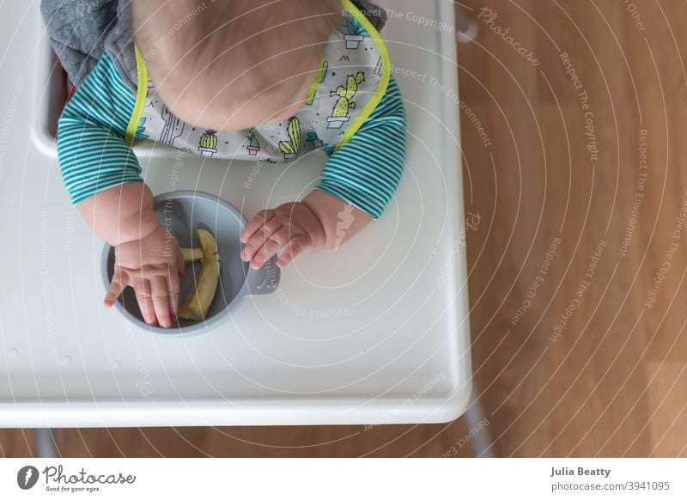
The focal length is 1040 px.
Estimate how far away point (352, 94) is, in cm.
85.5
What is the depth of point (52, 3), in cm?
80.8
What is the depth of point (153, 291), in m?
0.80
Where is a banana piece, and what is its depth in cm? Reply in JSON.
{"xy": [203, 279], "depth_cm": 81.1}
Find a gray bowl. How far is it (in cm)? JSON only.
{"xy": [228, 246], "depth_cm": 82.9}
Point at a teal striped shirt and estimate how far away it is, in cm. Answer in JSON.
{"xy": [119, 163], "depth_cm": 82.2}
